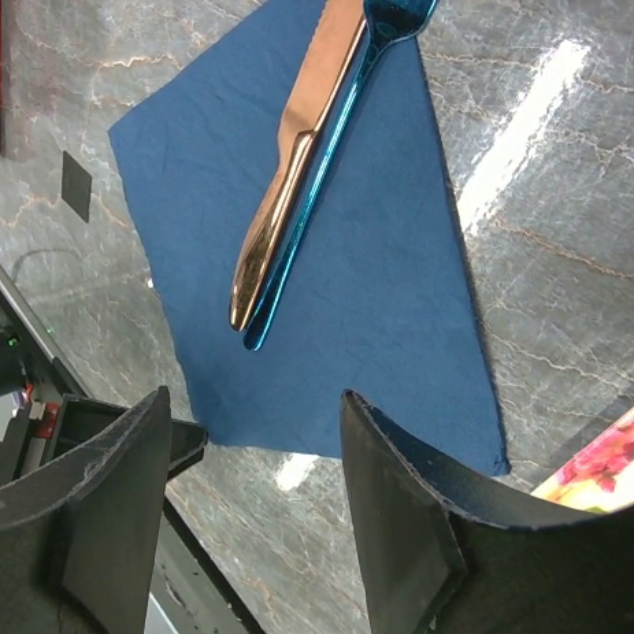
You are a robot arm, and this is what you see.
Question: On a round trip from its current spot to the blue utensil near (393, 21) and back, does the gripper's return leg head left in the camera view?
Answer: Yes.

Question: Of the gripper's left or right sides in the wrist camera view, which one has the blue utensil near (393, 21)?
Answer: Right.

